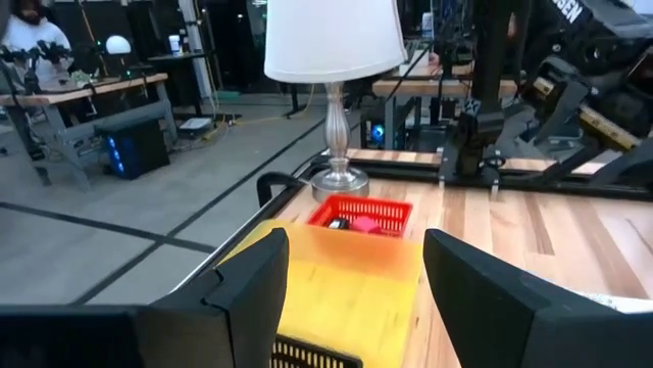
Camera-to-surface at (7, 198) range? Give it in feet. Leave out the unit.
10
What's the camera depth reading for the surface at (173, 36)? Give it in feet. Leave out the unit.
12
From where this photo was taken, how far away is the surface at (66, 87)? Give it in feet. Leave out the unit.
10
So how far away from us is the surface at (458, 148) in this picture? Give it in feet. Leave out the unit.
2
Roughly how much farther back than the surface at (242, 231) is the surface at (398, 104)? Give it in feet. Leave out the unit.
6
Is the camera more than 6 ft away from the surface at (520, 167)?
No.
